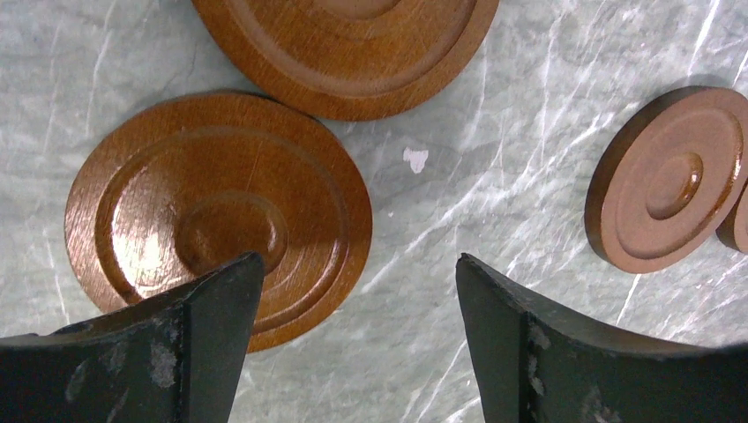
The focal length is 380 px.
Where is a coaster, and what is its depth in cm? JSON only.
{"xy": [221, 178], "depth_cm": 13.7}
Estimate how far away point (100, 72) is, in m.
0.121
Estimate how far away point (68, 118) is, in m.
0.123
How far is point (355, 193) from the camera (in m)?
0.155
